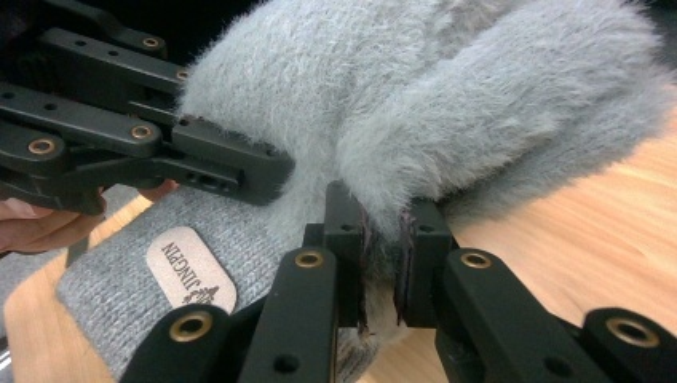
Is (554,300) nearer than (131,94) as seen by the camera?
No

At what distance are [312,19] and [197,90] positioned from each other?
45 mm

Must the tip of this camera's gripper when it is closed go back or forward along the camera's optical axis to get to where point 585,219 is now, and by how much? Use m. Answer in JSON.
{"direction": "forward", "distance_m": 0.155}

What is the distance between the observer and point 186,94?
11.9 cm

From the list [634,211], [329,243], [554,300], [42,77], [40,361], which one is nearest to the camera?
[329,243]

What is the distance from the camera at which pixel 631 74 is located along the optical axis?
8.0 centimetres

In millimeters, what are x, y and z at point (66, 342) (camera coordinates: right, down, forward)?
(-238, 133, 302)

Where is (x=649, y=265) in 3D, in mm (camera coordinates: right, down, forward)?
(215, 52, 238)

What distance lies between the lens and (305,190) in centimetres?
11.8

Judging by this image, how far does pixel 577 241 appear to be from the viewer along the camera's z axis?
258 millimetres

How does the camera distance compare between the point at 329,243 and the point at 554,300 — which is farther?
the point at 554,300

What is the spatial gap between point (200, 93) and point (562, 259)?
0.27m

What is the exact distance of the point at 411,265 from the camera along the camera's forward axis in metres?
0.07

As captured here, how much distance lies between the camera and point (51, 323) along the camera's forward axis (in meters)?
0.32

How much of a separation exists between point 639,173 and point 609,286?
110 millimetres

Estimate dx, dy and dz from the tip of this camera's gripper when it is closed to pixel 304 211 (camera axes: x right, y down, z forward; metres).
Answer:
(-0.021, 0.001, 0.009)

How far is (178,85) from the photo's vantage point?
0.397 feet

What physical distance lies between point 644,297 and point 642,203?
0.08 metres

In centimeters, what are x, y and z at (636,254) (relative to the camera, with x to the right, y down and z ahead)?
(21.1, 4.5, 24.4)

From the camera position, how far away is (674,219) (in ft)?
0.83

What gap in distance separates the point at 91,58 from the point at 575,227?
313 mm

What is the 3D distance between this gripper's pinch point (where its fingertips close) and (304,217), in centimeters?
2.3

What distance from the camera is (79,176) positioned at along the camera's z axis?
3.51 inches

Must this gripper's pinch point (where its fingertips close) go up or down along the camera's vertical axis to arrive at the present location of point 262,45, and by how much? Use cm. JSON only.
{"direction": "up", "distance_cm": 5.1}

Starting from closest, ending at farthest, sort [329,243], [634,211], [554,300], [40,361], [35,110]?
[329,243], [35,110], [554,300], [634,211], [40,361]

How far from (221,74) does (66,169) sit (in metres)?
0.05

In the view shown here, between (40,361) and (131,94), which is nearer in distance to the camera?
(131,94)
